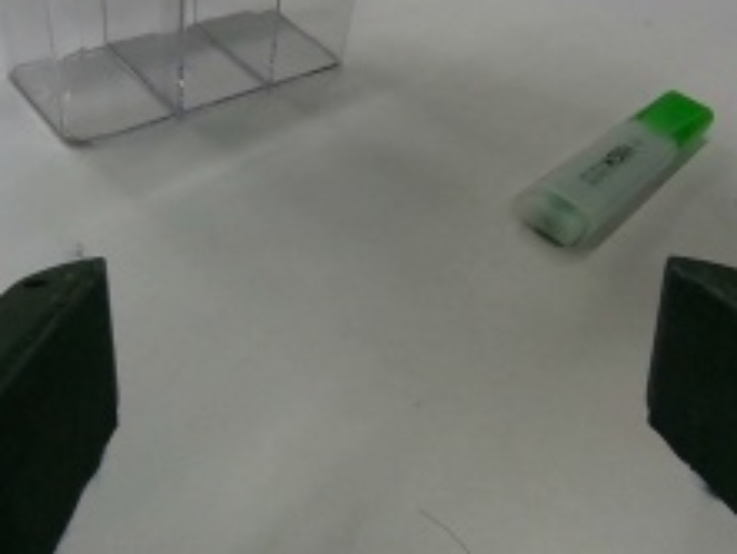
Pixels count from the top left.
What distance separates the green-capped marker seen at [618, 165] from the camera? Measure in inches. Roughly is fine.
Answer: 10
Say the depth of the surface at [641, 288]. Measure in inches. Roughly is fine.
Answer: 10
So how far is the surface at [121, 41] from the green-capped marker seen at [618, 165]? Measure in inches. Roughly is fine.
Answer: 7
